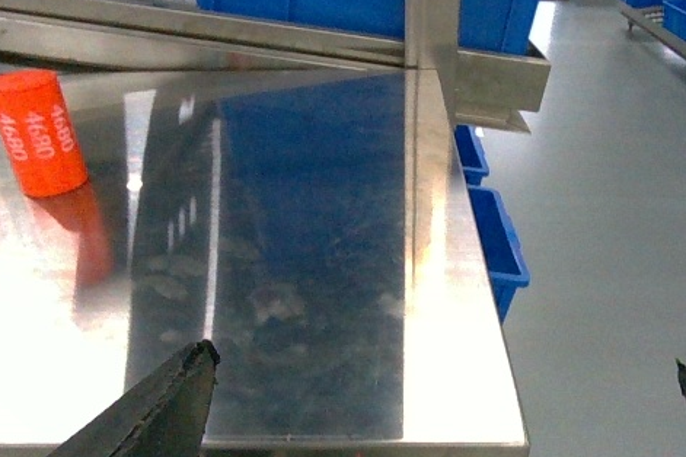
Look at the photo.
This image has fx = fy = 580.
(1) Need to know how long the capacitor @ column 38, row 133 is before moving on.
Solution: About 91 millimeters
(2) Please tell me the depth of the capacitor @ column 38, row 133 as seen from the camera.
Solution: About 409 millimeters
